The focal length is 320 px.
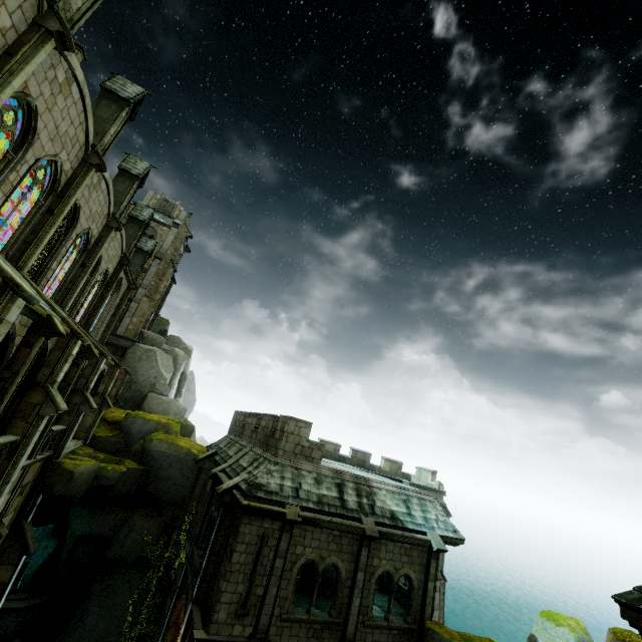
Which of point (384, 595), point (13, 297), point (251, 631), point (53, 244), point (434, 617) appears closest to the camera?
point (13, 297)

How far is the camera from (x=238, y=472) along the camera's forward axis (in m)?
15.9

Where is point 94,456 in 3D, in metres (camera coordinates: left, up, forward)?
(14.89, -8.95, 21.12)

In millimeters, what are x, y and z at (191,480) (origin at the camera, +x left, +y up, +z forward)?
(9295, -11448, 22969)

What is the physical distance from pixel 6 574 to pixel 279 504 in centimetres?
1352

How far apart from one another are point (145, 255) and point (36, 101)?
2236 centimetres

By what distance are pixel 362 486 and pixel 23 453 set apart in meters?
14.0

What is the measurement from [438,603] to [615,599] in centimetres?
2798

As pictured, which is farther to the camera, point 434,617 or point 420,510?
point 434,617

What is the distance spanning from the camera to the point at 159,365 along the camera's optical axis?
3216 centimetres

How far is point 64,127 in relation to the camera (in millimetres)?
12625

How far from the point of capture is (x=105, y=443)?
23219 millimetres

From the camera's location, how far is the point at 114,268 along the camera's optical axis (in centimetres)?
2502

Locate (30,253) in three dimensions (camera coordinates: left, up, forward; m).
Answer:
(11.87, 2.77, 13.12)

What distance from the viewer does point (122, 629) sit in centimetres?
1781

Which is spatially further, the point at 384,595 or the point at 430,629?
the point at 384,595

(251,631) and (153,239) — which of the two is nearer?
(251,631)

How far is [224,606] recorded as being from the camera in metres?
11.6

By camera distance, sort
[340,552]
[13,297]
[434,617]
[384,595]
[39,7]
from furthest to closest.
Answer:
[434,617] > [384,595] > [340,552] > [39,7] > [13,297]

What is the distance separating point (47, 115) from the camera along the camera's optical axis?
11.5 m

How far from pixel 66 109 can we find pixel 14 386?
10396 millimetres

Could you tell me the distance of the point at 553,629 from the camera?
15.6 metres

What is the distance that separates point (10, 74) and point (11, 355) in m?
8.01
